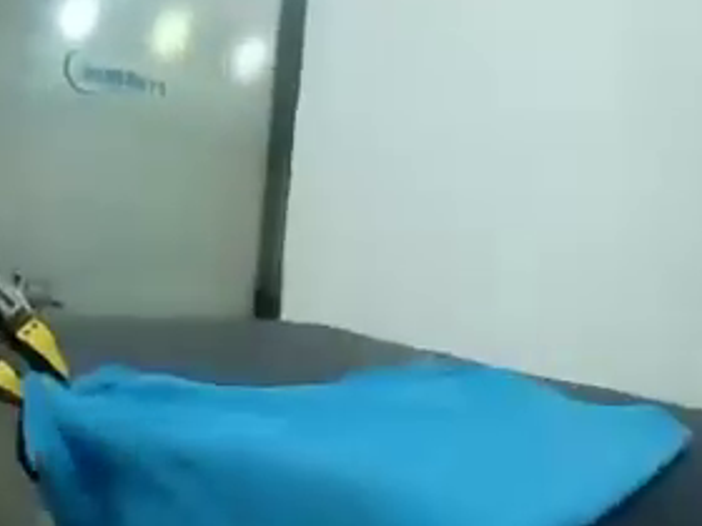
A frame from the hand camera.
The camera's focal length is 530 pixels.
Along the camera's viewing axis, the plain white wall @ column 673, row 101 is 655 mm out.
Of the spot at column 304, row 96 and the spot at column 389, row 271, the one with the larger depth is the spot at column 304, row 96.
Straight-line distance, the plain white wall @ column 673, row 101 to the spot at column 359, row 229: 684 mm.
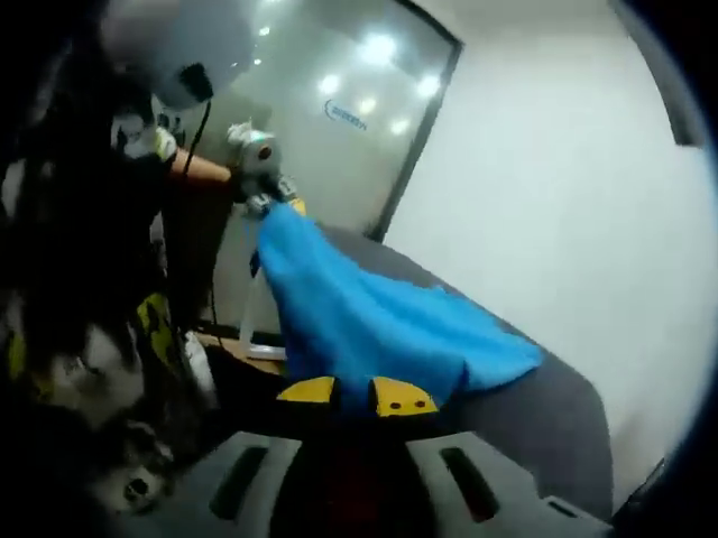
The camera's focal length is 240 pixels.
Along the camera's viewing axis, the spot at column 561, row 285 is 532 mm out.
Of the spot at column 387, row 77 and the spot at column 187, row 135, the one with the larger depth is the spot at column 387, row 77.
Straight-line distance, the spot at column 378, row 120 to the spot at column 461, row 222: 669 mm.
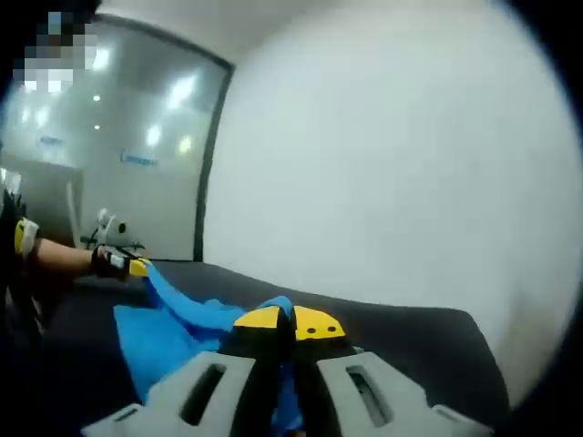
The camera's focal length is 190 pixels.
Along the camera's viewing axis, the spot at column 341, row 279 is 561 mm out.
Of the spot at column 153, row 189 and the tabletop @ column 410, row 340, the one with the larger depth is the spot at column 153, row 189.
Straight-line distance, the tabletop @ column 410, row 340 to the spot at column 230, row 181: 1003 mm.
